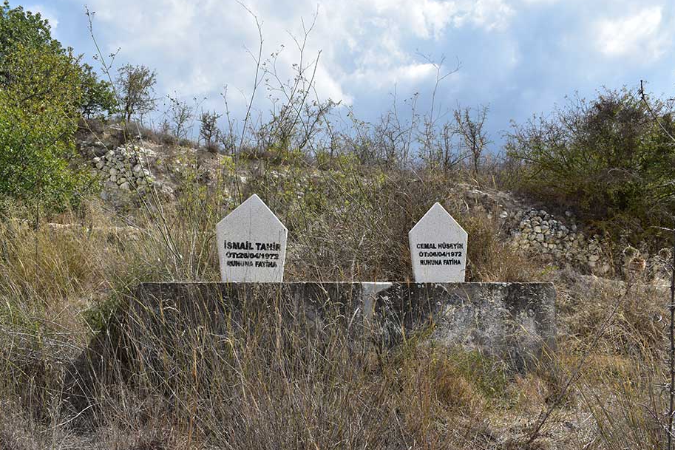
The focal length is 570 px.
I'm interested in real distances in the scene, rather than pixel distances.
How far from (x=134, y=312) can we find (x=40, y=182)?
5243 mm

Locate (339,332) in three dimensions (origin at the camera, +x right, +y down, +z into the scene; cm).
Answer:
(1, 51, 268)

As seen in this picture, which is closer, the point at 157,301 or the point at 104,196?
the point at 157,301

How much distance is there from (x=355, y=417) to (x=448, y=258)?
2.69 metres

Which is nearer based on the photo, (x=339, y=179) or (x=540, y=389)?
(x=540, y=389)

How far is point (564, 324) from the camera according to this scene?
5.23m

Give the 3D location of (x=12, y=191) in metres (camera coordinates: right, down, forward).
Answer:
(-4.24, -0.43, 7.39)

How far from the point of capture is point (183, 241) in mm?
4734

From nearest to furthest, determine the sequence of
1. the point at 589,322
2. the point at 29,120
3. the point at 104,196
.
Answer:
the point at 589,322
the point at 29,120
the point at 104,196

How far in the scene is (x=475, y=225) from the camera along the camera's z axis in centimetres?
596

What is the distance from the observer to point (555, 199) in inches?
439

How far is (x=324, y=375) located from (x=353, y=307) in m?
1.20

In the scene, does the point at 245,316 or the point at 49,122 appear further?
the point at 49,122

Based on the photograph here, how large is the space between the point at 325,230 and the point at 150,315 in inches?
79.6

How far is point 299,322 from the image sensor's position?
3269 millimetres

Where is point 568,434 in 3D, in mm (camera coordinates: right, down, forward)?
(1203, 1092, 2972)

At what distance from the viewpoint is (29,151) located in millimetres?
7594

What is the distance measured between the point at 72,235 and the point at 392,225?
11.3 feet

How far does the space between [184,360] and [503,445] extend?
172 centimetres

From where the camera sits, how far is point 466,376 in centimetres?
368

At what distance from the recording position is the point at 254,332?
3.07m

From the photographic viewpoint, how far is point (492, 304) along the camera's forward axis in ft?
14.3

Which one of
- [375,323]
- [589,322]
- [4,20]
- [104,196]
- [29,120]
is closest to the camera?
[375,323]
